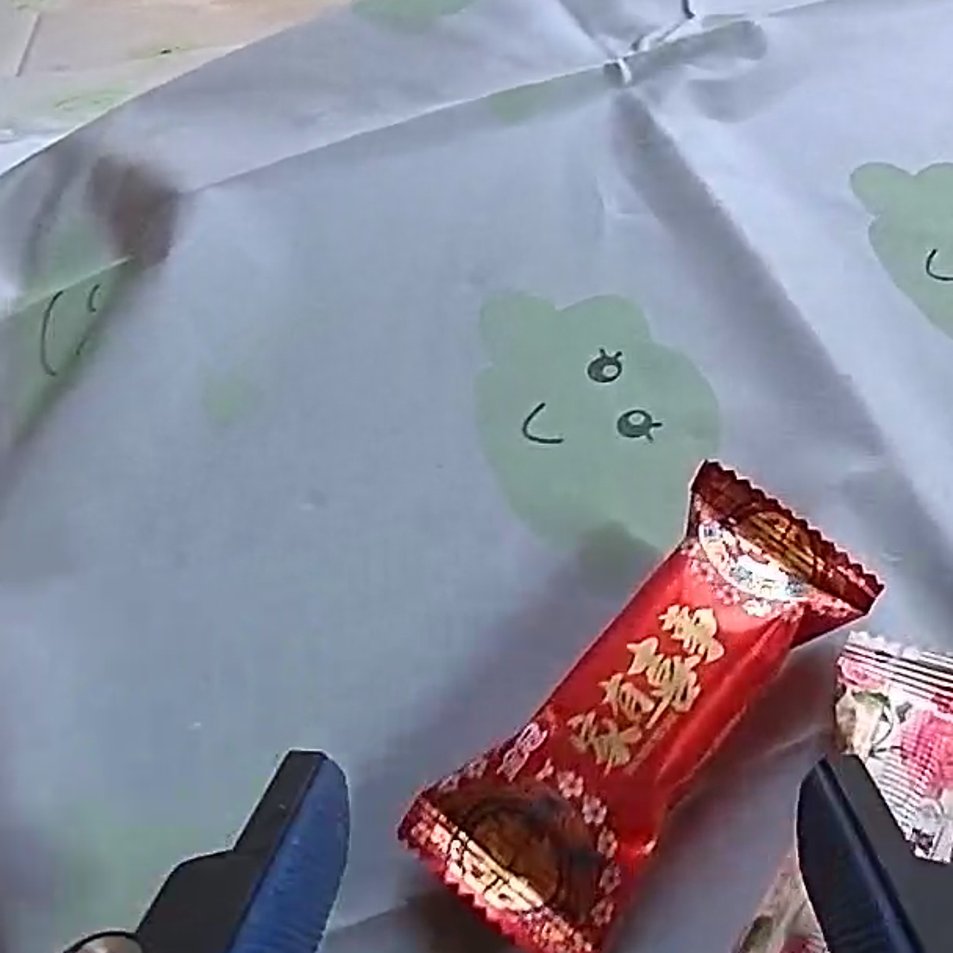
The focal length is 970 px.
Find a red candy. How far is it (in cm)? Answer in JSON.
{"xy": [637, 724], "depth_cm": 13.9}
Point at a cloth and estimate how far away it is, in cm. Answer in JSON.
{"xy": [422, 129], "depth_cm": 22.2}
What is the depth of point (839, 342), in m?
0.184
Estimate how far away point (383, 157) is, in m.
0.218
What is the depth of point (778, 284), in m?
0.192
